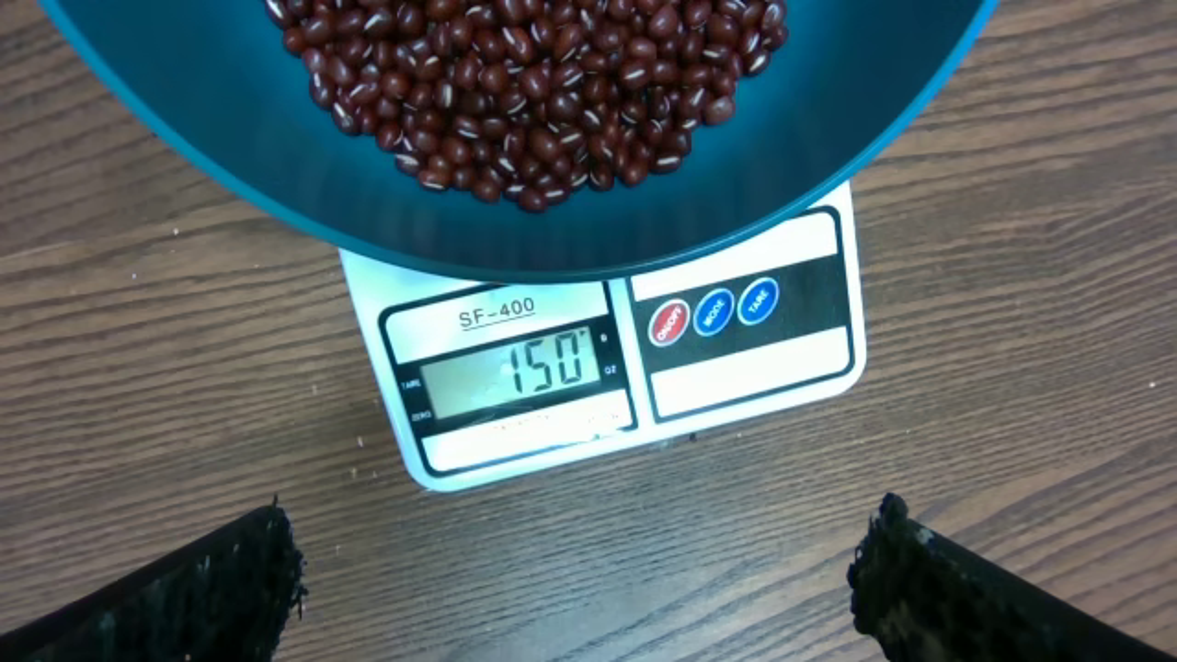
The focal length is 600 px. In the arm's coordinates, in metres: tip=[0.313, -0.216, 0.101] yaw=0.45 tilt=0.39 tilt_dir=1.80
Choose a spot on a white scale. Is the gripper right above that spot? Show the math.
White scale: at (541, 376)
Going straight down, the gripper lands at: (561, 416)
Offset right in the image ≈ -0.006 m
Offset up in the image ≈ 0.013 m
Image right, in the arm's axes = (cos(yaw), sin(yaw)) = (cos(0.45), sin(0.45)) = (0.900, 0.435)
Image up, in the arm's axes = (-sin(yaw), cos(yaw)) = (-0.435, 0.900)
Move = offset right × image right + offset up × image up = -0.006 × (0.900, 0.435) + 0.013 × (-0.435, 0.900) = (-0.011, 0.009) m
Goal = tip + move = (0.313, -0.216) + (-0.011, 0.009) = (0.302, -0.207) m
Length of the move = √((-0.011)² + 0.009²) = 0.014 m
Lined up (within 0.02 m)? 0.014 < 0.02, so yes
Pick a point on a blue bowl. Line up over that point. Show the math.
Blue bowl: at (190, 56)
Going straight down, the gripper lands at: (561, 416)
Offset right in the image ≈ -0.071 m
Offset up in the image ≈ 0.083 m
Image right, in the arm's axes = (cos(yaw), sin(yaw)) = (cos(0.45), sin(0.45)) = (0.900, 0.435)
Image up, in the arm's axes = (-sin(yaw), cos(yaw)) = (-0.435, 0.900)
Move = offset right × image right + offset up × image up = -0.071 × (0.900, 0.435) + 0.083 × (-0.435, 0.900) = (-0.100, 0.044) m
Goal = tip + move = (0.313, -0.216) + (-0.100, 0.044) = (0.213, -0.172) m
Length of the move = √((-0.100)² + 0.044²) = 0.109 m
Lined up to begin with (within 0.02 m)? 0.109 ≥ 0.02, so no
